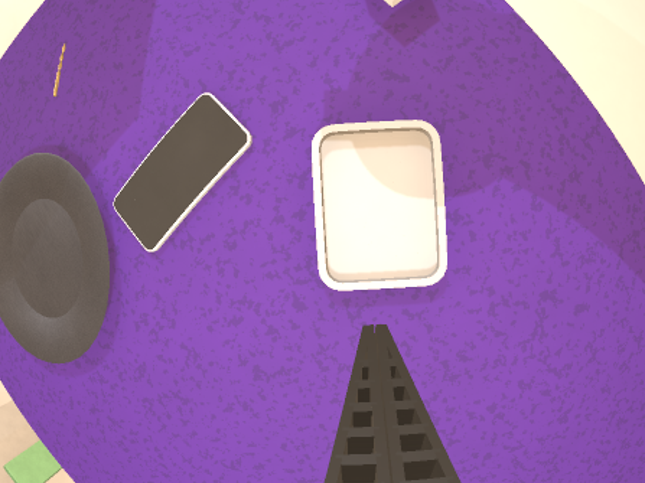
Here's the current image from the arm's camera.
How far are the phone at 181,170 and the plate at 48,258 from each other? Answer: 20.7 centimeters
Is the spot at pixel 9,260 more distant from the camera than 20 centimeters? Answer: Yes
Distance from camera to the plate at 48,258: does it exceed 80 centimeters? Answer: No
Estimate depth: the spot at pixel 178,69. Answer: 33.6 centimeters
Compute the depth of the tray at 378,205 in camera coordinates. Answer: 31.6 centimeters
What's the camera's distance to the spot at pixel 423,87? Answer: 30.8 centimeters
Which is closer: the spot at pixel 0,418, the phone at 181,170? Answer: The phone at 181,170
